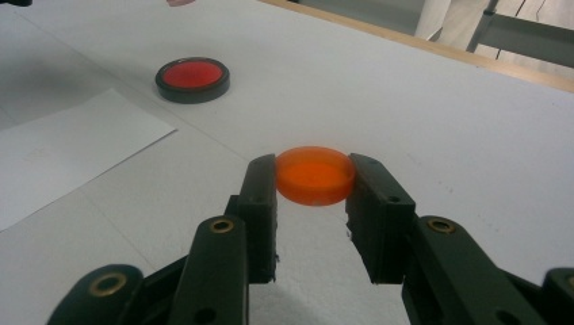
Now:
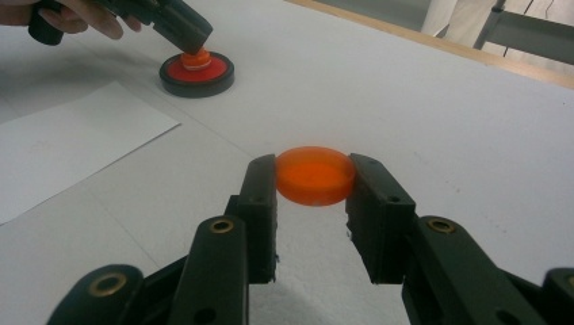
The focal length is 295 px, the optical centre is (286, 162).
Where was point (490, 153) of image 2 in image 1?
[483, 154]
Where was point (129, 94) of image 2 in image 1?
[125, 100]
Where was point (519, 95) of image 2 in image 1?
[510, 96]
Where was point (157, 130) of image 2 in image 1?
[154, 136]
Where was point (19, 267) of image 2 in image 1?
[17, 274]
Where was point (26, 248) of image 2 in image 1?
[24, 255]
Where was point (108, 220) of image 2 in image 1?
[106, 225]
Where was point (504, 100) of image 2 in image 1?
[495, 102]
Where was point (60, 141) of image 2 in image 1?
[57, 148]
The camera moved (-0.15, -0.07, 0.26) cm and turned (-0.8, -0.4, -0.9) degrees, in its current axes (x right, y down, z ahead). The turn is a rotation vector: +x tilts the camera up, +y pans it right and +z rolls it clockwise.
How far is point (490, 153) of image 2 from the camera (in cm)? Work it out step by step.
Same point in image 1: (483, 154)
Lens distortion: small
With the camera's turn undone = (483, 154) rotated by (0.8, 0.4, 0.9) degrees = (486, 153)
Disparity in x = 486 - 490 = -4 px, too small to triangulate
Depth by eye ≈ 22.8 cm
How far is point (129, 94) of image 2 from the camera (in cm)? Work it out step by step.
Same point in image 1: (125, 100)
Lens distortion: small
With the camera's turn undone = (125, 100) rotated by (0.8, 0.4, 0.9) degrees = (128, 93)
Disparity in x = 128 - 129 = -1 px, too small to triangulate
Depth by eye ≈ 26.1 cm
